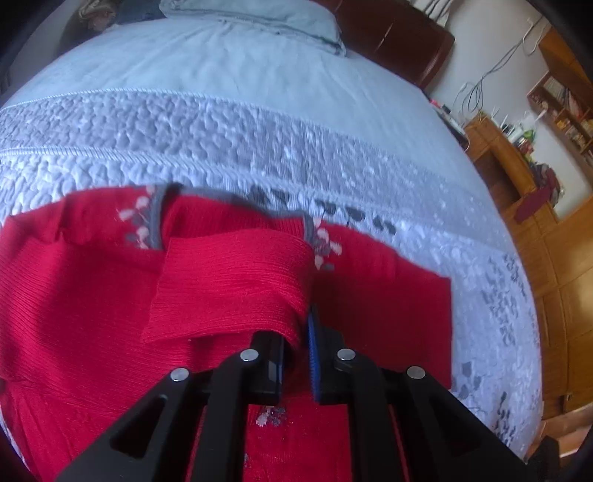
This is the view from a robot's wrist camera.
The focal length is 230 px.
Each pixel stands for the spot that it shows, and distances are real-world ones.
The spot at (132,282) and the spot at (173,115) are twenty-three centimetres apart.
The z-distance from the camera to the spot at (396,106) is fifty-seven centimetres.
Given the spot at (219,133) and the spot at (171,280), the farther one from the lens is the spot at (219,133).
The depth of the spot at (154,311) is twelve centimetres.
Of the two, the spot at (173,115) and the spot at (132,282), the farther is the spot at (173,115).
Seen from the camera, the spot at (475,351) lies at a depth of twenty-three centimetres.
